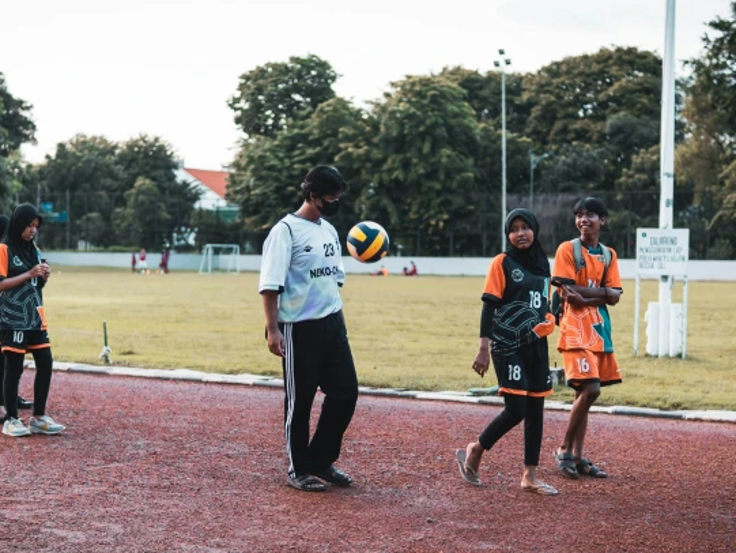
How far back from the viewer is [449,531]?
19.4 ft

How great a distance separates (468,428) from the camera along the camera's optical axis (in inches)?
377

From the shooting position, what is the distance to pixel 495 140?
225 ft

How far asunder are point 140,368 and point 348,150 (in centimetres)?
5414

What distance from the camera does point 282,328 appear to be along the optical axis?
7044 millimetres

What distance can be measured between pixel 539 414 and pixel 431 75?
64952mm

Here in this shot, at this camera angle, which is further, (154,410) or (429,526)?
(154,410)

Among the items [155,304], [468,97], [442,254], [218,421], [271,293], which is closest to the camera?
[271,293]

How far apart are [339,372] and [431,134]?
196 feet

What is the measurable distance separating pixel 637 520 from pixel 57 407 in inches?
250

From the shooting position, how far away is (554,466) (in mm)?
7925

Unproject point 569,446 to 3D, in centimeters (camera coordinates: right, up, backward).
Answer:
(141, -118, -768)

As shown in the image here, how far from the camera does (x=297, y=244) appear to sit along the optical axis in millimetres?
6873

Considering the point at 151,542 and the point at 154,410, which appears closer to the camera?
the point at 151,542

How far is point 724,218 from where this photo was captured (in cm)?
5513

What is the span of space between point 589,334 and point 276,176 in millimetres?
63775

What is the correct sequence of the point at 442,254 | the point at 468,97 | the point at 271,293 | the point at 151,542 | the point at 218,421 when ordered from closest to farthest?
the point at 151,542
the point at 271,293
the point at 218,421
the point at 442,254
the point at 468,97

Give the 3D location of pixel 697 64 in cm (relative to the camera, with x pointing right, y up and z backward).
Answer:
(1719, 1105, -5808)

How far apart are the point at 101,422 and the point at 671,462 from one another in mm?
4915

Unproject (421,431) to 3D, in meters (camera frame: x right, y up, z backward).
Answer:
(0.46, -1.33, -9.41)

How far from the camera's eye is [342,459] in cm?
807

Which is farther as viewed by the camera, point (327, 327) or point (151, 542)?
point (327, 327)

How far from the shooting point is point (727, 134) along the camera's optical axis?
59201mm
